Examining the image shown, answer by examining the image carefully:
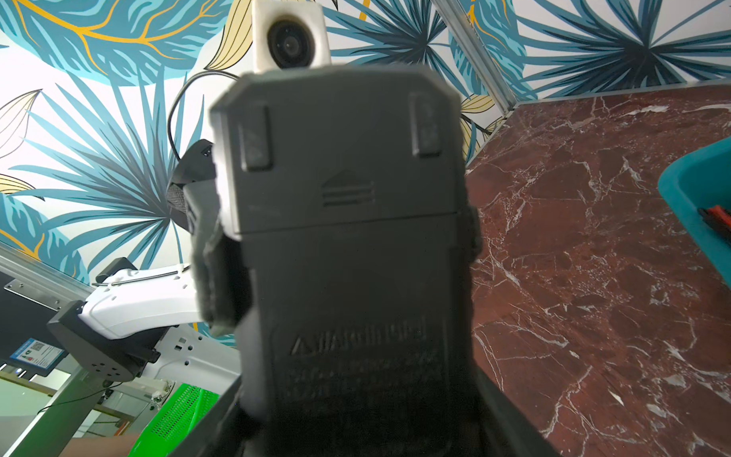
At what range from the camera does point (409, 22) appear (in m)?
0.627

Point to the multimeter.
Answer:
(347,236)

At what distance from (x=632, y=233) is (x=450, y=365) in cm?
43.1

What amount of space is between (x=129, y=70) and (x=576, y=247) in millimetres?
836

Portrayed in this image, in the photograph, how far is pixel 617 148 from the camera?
0.429 meters

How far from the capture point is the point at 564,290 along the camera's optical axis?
371 mm

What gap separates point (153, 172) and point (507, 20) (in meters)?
0.826

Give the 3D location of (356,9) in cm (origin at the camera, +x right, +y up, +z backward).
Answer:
(-2.0, 45.5, -59.1)

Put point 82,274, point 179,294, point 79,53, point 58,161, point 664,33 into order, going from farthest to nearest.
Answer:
1. point 82,274
2. point 58,161
3. point 79,53
4. point 664,33
5. point 179,294

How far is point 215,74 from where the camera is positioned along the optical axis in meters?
0.551

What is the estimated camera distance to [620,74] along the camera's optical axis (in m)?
0.489

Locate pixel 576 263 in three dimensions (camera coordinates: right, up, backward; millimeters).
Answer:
(293, -45, -378)

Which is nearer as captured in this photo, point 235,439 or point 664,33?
point 235,439

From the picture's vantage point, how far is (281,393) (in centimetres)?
6.3

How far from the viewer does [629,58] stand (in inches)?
18.09

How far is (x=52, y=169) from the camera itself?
541mm

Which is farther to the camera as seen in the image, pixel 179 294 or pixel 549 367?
pixel 549 367

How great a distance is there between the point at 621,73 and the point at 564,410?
21.33 inches
